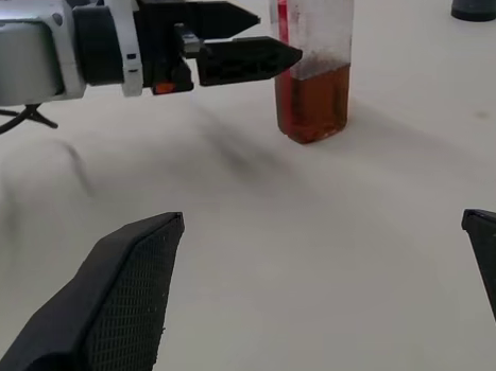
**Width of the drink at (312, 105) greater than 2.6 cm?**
Yes.

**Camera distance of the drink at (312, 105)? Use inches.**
Roughly 13.0 in.

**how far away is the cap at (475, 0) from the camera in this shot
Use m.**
It's about 0.561 m away.

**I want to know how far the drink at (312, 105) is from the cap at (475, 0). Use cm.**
approx 37.9 cm

